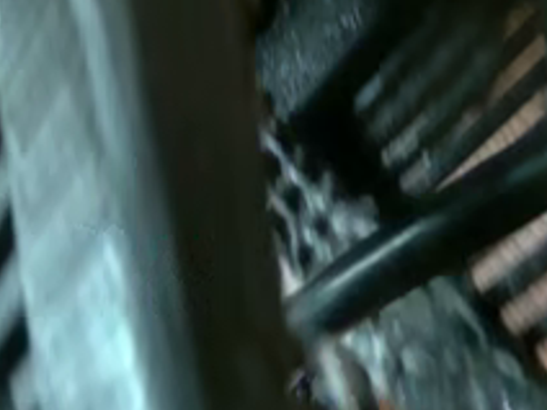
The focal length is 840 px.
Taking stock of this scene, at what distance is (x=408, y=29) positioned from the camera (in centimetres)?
8.6

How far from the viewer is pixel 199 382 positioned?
34mm

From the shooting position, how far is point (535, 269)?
66 mm

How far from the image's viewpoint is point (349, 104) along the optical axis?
92mm

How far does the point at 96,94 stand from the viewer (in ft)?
0.110

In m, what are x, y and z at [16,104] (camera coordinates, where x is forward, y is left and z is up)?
(0.037, 0.012, 0.005)

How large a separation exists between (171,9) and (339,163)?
0.061 metres

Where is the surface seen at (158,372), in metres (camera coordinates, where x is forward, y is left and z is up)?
(0.034, 0.005, -0.007)

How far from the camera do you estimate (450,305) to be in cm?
7.3

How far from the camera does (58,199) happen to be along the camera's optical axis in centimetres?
3.6

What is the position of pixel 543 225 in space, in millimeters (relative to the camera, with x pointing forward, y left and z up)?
(66, -20, -1)

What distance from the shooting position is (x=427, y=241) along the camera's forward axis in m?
0.068

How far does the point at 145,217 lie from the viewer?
0.034m
